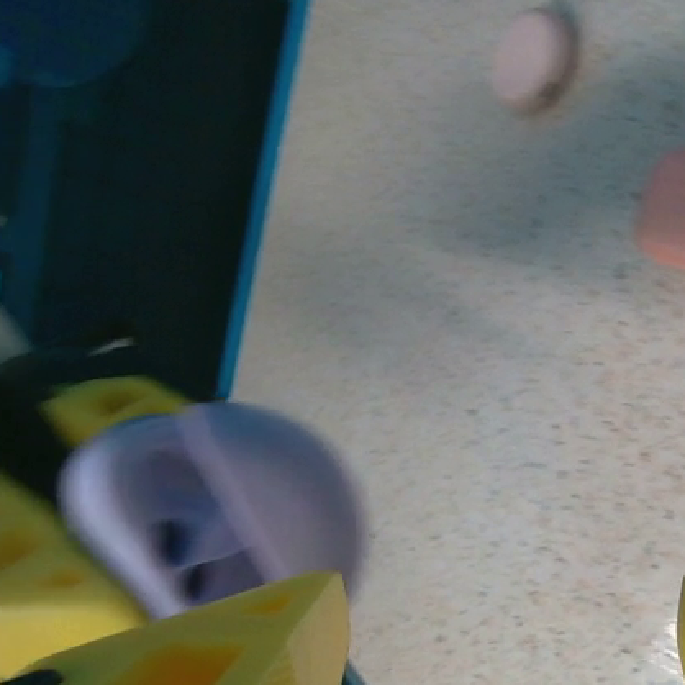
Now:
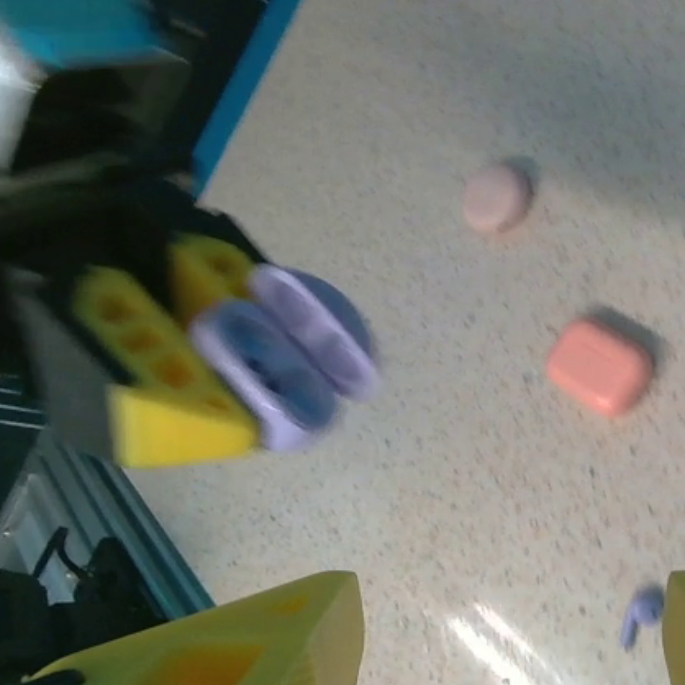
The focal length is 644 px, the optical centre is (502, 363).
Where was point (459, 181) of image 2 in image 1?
[491, 68]
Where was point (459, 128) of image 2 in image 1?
[480, 9]
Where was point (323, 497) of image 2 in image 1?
[418, 498]
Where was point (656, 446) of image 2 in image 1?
out of view
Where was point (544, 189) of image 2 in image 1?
[592, 22]
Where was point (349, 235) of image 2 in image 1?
[394, 187]
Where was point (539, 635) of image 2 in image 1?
out of view
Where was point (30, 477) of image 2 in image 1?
hidden
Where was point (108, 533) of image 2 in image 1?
hidden
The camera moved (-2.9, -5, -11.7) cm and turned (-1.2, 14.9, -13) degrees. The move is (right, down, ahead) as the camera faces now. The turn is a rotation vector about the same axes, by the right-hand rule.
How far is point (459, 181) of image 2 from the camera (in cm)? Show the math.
Match in image 1: (491, 68)
Lens distortion: small
Corrected for the turn = (491, 68) rotated by (1.2, -14.9, 13) degrees = (392, 30)
Parallax in y = 30 - 181 = -151 px
Pixels from centre = 30 - 363 = -333 px
Depth = (focal length × move down - pixels from centre × move ahead) / parallax = (644 × (-5) - (-333) × (-11.7)) / (-151) = (-3220 - 3896.1) / (-151) = -7116.1 / (-151) = 47.1 cm
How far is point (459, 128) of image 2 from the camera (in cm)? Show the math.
Match in image 1: (480, 9)
Lens distortion: small
Corrected for the turn = (480, 9) rotated by (1.2, -14.9, 13) degrees = (394, -34)
Parallax in y = -34 - 128 = -162 px
Pixels from centre = -34 - 363 = -397 px
Depth = (focal length × move down - pixels from centre × move ahead) / parallax = (644 × (-5) - (-397) × (-11.7)) / (-162) = (-3220 - 4644.9) / (-162) = -7864.9 / (-162) = 48.5 cm
